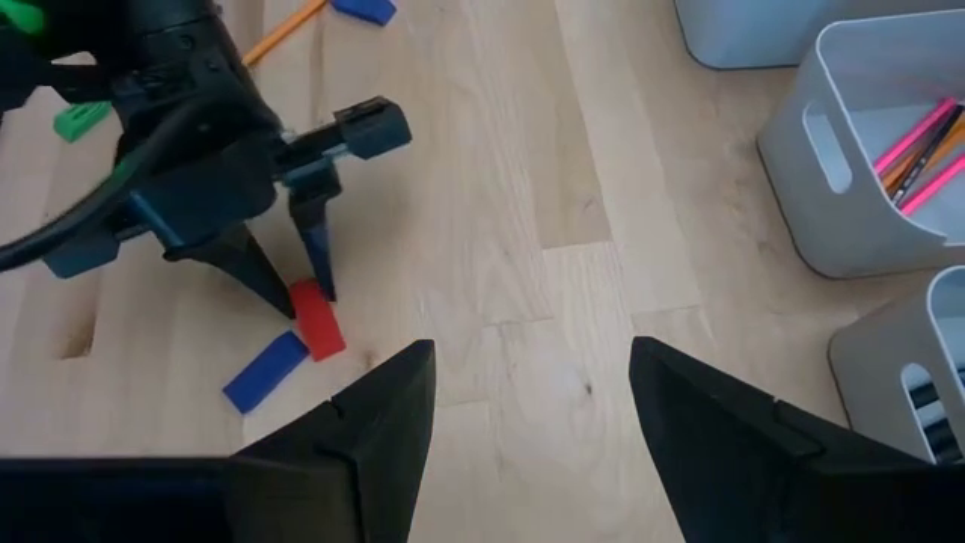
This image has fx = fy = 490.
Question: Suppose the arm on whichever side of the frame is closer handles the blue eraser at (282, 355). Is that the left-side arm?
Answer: yes

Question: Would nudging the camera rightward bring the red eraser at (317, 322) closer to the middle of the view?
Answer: no

